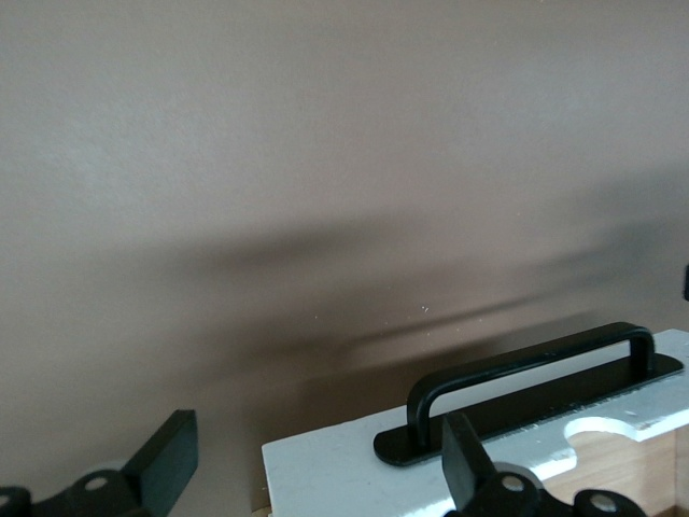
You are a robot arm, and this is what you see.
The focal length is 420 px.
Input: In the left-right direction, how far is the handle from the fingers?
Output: 6.1 centimeters to the right
